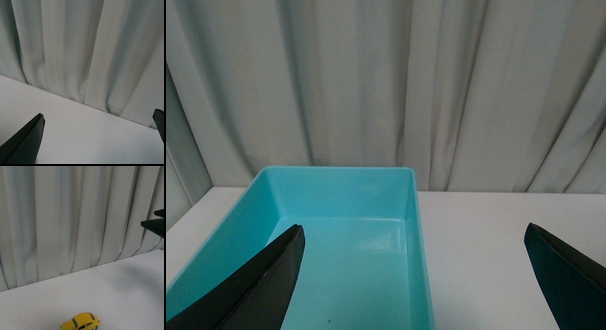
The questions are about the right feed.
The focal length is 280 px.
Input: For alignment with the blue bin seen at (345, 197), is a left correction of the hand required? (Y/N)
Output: Y.
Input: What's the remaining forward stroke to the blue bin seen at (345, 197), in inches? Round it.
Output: 11 inches.
